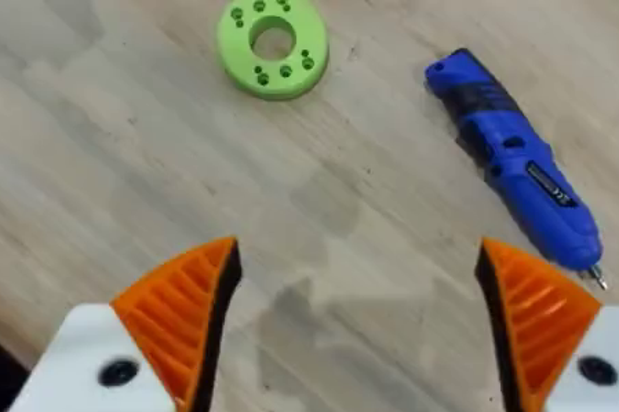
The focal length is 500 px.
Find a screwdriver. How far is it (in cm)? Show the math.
Pixel: (501, 142)
Edge pixels: (439, 60), (603, 275)
Apparent size = sqrt((603 - 439)**2 + (275 - 60)**2) = 270 px
Real size ~ 22.5 cm
Depth = focal length * real size / apparent size = 500 * 22.5 / 270 = 41.7 cm
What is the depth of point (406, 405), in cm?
40.9
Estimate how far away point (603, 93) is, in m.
0.439
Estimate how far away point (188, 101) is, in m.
0.416
